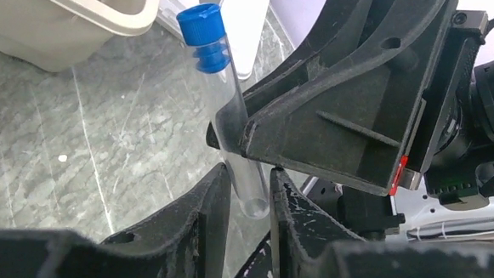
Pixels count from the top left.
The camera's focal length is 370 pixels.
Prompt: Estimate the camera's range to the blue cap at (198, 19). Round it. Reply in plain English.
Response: I'd say 10 centimeters.

